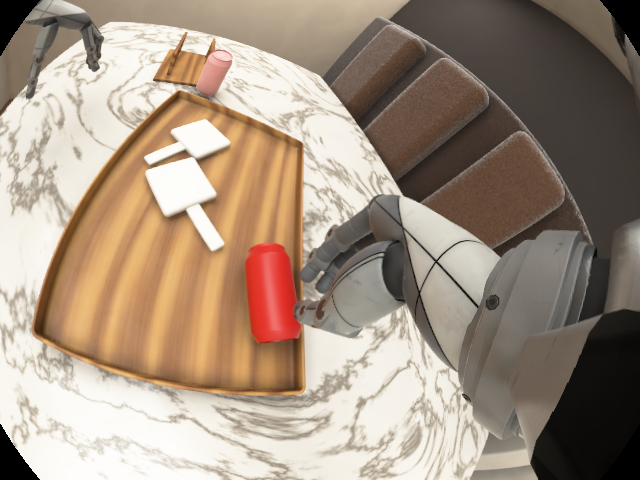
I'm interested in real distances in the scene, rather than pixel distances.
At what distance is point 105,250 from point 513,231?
0.968m

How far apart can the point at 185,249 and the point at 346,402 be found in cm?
32.7

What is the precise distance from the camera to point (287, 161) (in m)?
0.476

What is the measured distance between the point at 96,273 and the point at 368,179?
2.355ft

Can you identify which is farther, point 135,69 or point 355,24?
point 355,24

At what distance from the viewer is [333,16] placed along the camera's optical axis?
45.64 inches

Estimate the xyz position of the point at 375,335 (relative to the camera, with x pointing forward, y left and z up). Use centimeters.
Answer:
(38.7, -10.5, -18.1)

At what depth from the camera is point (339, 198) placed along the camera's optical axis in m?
0.534

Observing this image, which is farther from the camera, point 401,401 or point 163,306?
point 401,401

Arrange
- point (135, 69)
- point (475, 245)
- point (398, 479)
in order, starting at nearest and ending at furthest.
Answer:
1. point (475, 245)
2. point (398, 479)
3. point (135, 69)

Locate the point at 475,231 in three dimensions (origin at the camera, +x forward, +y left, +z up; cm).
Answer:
(63.1, -53.2, 2.9)

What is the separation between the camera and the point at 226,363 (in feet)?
0.718

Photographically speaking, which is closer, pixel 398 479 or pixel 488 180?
pixel 398 479

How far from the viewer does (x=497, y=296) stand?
0.040 meters

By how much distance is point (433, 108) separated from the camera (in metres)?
0.695

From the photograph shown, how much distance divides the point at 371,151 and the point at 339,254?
2.626 ft

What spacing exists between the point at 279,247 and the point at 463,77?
932mm

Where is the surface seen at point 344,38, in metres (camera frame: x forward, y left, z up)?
(1.390, -0.217, 1.787)

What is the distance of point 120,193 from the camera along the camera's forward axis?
0.220m

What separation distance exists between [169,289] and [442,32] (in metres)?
2.058

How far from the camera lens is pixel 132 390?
13.8 centimetres

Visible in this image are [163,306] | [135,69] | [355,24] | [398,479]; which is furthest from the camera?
[355,24]

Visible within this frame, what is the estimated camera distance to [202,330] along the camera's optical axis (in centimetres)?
22.2
